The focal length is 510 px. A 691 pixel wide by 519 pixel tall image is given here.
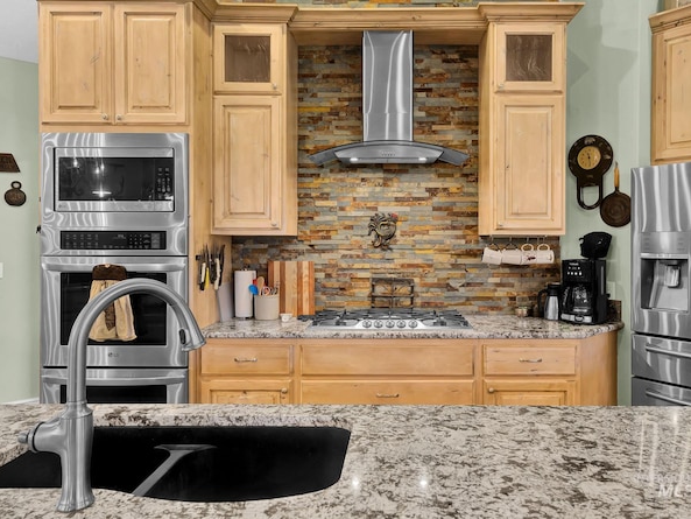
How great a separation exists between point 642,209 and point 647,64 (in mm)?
920

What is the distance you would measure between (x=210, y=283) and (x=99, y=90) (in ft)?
3.92

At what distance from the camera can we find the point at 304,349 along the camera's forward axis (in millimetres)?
2747

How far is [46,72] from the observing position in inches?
108

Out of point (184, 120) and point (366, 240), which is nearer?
point (184, 120)

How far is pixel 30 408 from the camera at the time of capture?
4.32 ft

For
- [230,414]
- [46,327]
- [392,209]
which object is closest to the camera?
[230,414]

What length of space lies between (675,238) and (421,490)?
8.22 feet

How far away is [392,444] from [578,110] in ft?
9.52

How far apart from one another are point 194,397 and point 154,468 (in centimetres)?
157

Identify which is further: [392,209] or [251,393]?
[392,209]

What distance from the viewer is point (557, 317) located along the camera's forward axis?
312cm

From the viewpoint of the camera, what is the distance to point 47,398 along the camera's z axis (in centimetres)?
273

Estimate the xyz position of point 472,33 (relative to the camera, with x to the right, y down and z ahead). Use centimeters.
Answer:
(78, -139, 314)

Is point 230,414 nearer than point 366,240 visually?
Yes

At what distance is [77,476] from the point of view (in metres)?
0.78

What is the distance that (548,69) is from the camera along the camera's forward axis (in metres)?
2.98

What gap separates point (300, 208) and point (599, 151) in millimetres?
1928

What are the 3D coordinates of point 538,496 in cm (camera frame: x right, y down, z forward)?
(31, 37, 81)

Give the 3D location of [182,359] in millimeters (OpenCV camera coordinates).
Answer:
(-857, 527, 2700)

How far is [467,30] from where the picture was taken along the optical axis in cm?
311

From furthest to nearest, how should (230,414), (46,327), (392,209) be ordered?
(392,209) → (46,327) → (230,414)

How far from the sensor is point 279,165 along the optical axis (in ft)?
9.86
